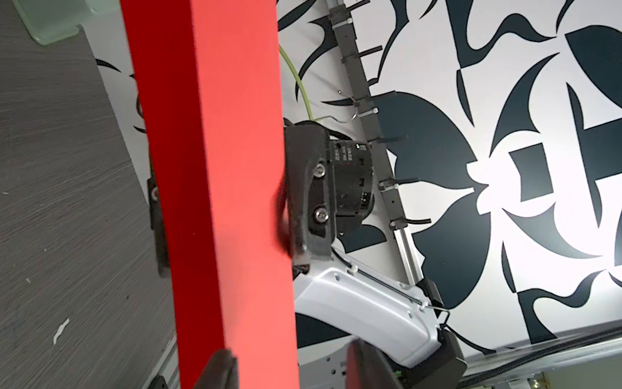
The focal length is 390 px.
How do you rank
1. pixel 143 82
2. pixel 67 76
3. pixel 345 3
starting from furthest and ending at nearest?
pixel 345 3
pixel 67 76
pixel 143 82

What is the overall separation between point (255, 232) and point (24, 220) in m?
0.475

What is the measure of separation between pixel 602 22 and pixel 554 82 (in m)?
0.122

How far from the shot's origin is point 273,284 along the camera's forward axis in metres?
0.132

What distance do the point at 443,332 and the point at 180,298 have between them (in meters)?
0.357

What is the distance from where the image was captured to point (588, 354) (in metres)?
0.820

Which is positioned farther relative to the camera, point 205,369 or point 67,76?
point 67,76

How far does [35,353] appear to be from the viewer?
17.54 inches

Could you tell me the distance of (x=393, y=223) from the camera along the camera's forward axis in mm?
797

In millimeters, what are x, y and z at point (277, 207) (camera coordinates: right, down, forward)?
(-11, 3, 130)

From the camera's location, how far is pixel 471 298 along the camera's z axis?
83.1cm

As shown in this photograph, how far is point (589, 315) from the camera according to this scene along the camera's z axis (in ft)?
2.713

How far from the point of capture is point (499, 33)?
2.341ft

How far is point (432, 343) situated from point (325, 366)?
5.36 inches

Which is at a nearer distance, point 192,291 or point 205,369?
point 205,369

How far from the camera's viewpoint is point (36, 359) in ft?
1.458

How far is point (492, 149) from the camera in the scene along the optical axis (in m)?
0.762

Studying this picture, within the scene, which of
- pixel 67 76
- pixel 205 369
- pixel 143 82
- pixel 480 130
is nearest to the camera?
pixel 205 369

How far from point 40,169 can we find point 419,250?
0.665 m

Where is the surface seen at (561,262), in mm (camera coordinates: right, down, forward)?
(480, 117, 806)

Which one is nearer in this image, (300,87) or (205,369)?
(205,369)

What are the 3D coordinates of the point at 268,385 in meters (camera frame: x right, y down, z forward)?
(-0.014, 0.058, 0.137)

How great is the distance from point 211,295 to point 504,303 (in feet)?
2.755
